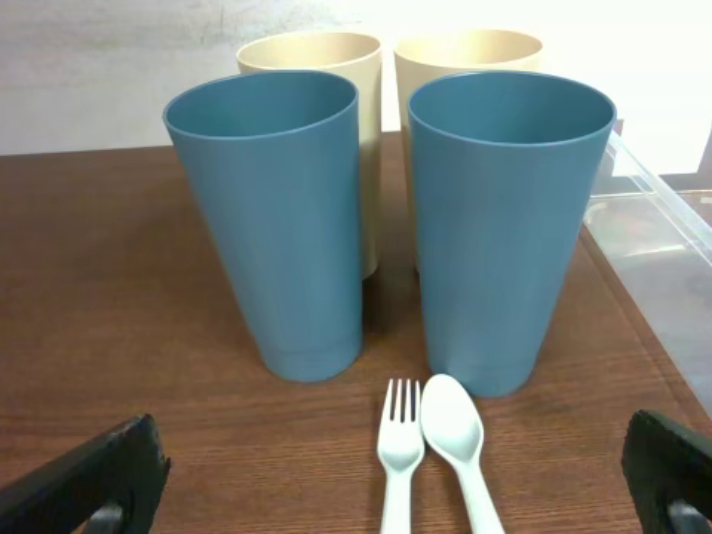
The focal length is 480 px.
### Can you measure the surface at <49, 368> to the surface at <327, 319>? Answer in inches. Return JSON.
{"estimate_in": 7.9}

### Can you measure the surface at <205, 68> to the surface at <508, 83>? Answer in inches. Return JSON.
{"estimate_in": 16.9}

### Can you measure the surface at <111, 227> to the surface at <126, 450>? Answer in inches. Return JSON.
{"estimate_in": 17.4}

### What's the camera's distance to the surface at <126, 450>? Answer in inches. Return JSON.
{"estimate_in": 3.4}

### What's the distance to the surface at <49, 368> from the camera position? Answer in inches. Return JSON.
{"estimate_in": 13.4}

